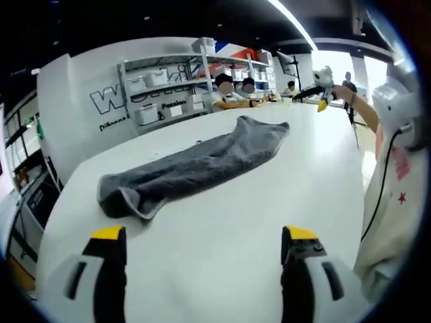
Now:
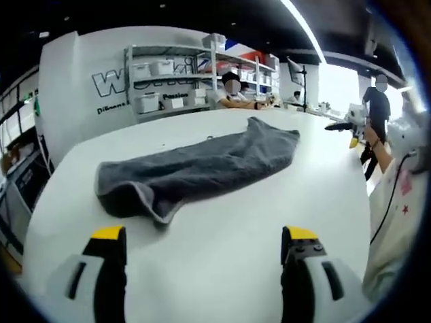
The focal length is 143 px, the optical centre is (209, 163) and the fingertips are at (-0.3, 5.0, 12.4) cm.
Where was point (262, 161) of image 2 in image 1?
[239, 158]
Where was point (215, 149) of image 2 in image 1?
[198, 153]
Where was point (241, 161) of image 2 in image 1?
[218, 161]
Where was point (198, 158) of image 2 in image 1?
[180, 163]
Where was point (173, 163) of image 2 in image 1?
[158, 170]
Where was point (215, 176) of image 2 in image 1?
[191, 177]
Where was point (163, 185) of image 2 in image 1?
[147, 188]
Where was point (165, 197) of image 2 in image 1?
[149, 198]
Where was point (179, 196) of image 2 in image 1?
[162, 196]
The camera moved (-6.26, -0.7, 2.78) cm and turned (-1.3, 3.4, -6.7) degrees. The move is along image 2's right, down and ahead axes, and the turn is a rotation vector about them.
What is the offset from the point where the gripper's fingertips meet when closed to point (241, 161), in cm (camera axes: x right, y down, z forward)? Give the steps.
Match in image 1: (218, 161)
Lens distortion: small
Without the rotation = (218, 161) rotated by (1.3, -3.4, 6.7) degrees = (210, 158)
Parallax in x = 210 - 241 = -31 px
Pixels from centre = 210 - 209 = 1 px
Depth = (focal length · move right - pixels from centre · move ahead) / parallax = (143 · (-6.26) - 1 · 2.78) / (-31) = (-895.18 - 2.78) / (-31) = -897.96 / (-31) = 29.0 cm
Right of the camera = (x - centre x) · depth / focal length = (241 - 209) · 29.0 / 143 = 6.5 cm
Down from the camera = (y - centre y) · depth / focal length = (161 - 163) · 29.0 / 143 = -0.4 cm
From the fingertips = (right, down, depth) - fingertips = (6.5, -0.4, 29.0) - (-0.3, 5.0, 12.4) = (6.8, -5.4, 16.6) cm
Between the fingers? no
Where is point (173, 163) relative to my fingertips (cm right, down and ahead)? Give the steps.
Match in image 1: (158, 170)
Lens distortion: small
Without the rotation = (158, 170) rotated by (1.3, -3.4, 6.7) degrees = (148, 160)
Parallax in x = 148 - 173 = -25 px
Pixels from centre = 148 - 209 = -61 px
Depth = (focal length · move right - pixels from centre · move ahead) / parallax = (143 · (-6.26) - (-61) · 2.78) / (-25) = (-895.18 - (-169.58)) / (-25) = -725.6 / (-25) = 29.0 cm
Right of the camera ≈ -7.5 cm
Down from the camera ≈ 0.0 cm
From the fingertips = (right, down, depth) - fingertips = (-7.5, 0.0, 29.0) - (-0.3, 5.0, 12.4) = (-7.2, -5.0, 16.6) cm
Between the fingers? no
